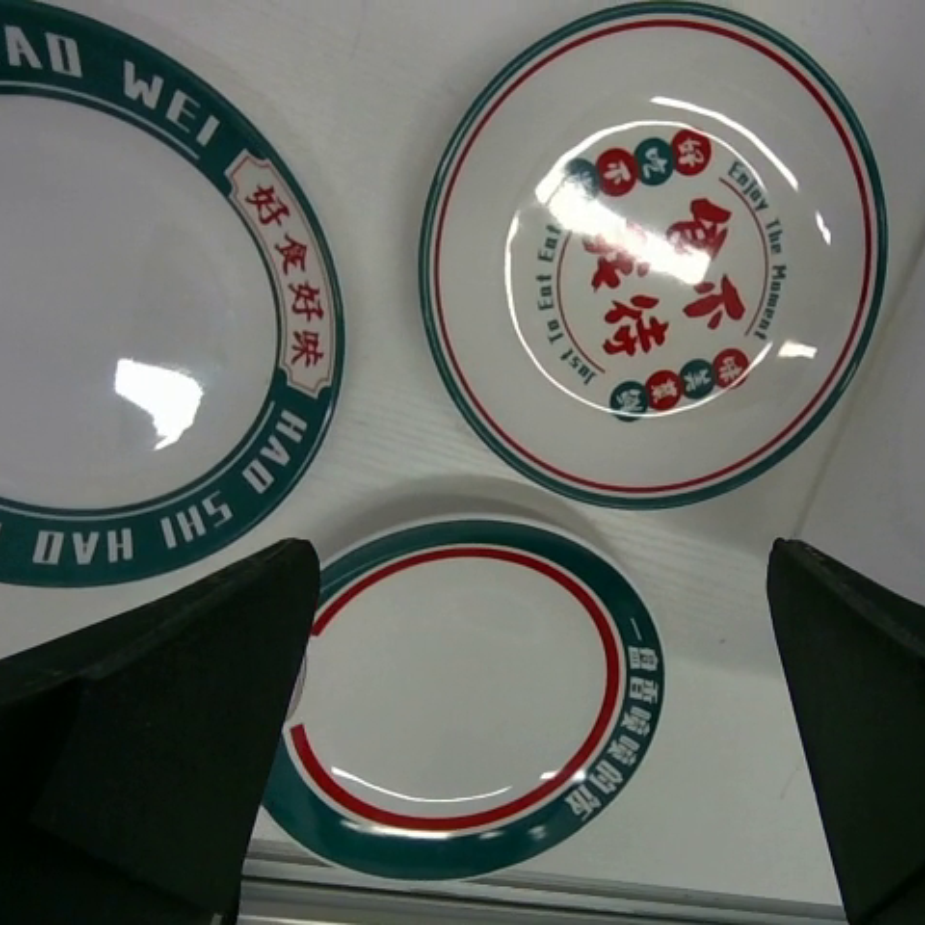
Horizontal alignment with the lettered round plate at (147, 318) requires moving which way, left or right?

left

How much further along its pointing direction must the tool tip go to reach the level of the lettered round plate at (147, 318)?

~0.136 m

